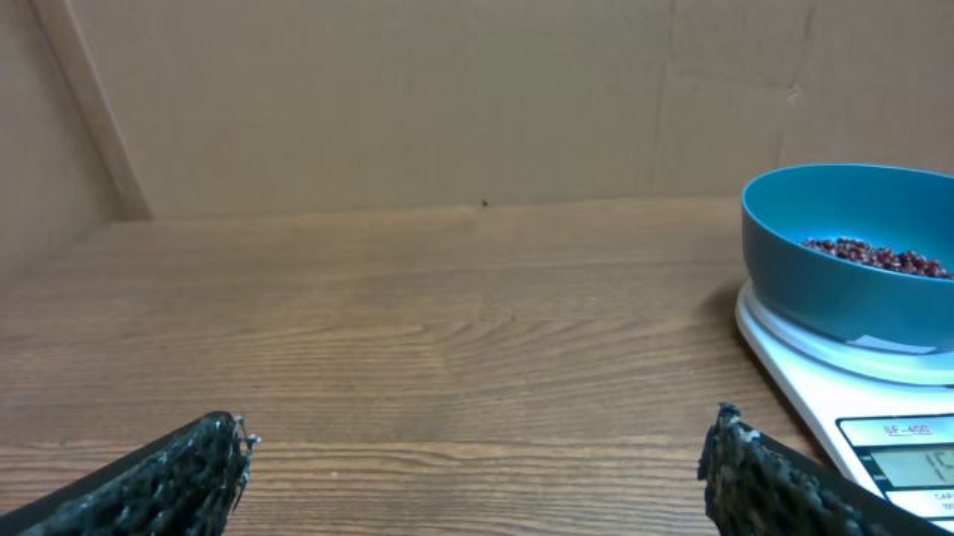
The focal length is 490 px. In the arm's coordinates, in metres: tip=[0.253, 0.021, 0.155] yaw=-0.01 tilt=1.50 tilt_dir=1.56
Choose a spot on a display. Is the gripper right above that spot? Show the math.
Display: pixel (911, 468)
Going straight down, the gripper lands: below the image
Offset right in the image ~ 0.211 m
Offset up in the image ~ 0.093 m
Image right, in the arm's axes = (cos(yaw), sin(yaw)) = (cos(-0.01), sin(-0.01)) = (1.000, -0.010)
Image up, in the arm's axes = (-sin(yaw), cos(yaw)) = (0.010, 1.000)
Move = offset right * image right + offset up * image up = 0.211 * (1.000, -0.010) + 0.093 * (0.010, 1.000) = (0.212, 0.091) m
New position = tip + move = (0.253, 0.021) + (0.212, 0.091) = (0.465, 0.112) m
Length of the move = sqrt(0.212**2 + 0.091**2) = 0.231 m
Lined up (within 0.02 m)? 0.231 >= 0.02, so no
